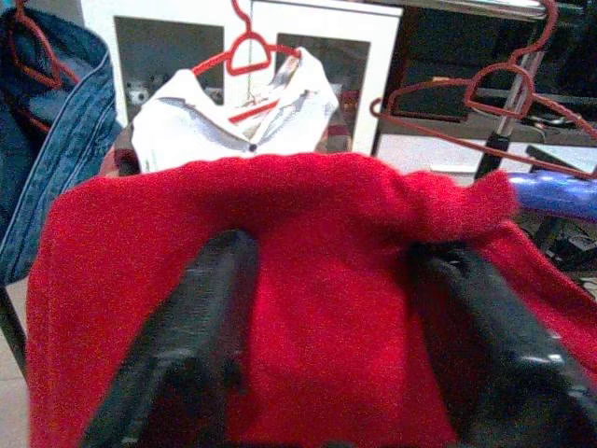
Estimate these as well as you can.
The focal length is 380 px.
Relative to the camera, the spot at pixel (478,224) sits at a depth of 8 centimeters.
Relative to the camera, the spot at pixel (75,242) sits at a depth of 10 centimeters.
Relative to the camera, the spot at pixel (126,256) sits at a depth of 10 centimeters.
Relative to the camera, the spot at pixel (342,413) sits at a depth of 9 centimeters.
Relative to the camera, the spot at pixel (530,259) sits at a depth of 9 centimeters.
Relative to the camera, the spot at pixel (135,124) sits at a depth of 33 centimeters.
